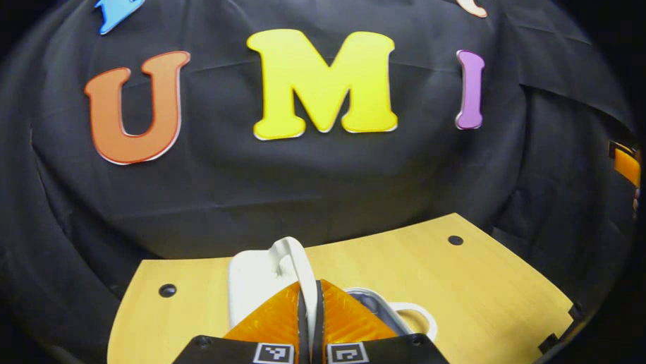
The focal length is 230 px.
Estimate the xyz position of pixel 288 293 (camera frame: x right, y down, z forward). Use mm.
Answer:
(-20, 74, 117)

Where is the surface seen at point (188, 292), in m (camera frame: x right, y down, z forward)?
(-0.314, 0.293, 0.401)

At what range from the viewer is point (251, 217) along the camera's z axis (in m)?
0.522

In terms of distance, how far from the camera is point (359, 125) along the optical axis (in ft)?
1.624

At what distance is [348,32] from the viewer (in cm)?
40.7

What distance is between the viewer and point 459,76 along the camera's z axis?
0.504 metres

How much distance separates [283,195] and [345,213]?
172 millimetres

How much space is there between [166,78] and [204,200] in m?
0.336

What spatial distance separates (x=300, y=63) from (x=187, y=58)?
25.1 cm

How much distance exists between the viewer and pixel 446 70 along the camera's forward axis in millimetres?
490

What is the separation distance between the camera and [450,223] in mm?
666

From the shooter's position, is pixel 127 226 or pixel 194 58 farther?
pixel 127 226

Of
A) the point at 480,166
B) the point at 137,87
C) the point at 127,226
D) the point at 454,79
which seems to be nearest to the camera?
the point at 137,87

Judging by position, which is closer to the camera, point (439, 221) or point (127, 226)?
point (127, 226)

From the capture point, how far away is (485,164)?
0.644 metres

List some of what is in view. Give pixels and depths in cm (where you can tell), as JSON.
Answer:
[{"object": "wooden table", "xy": [485, 297], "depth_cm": 36.6}, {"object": "suitcase lid", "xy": [251, 279]}]

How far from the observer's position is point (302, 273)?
0.130 m

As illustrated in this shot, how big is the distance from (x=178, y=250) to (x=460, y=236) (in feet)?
2.738
